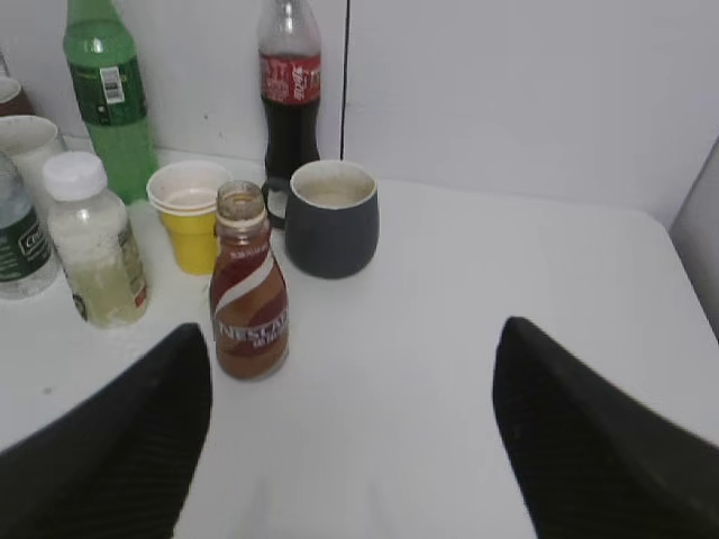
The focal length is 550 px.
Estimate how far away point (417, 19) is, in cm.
53.5
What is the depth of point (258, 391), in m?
0.415
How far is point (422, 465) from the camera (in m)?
0.380
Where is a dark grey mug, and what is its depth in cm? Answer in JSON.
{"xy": [345, 213], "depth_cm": 46.5}
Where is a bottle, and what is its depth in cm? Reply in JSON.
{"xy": [98, 45], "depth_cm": 48.0}
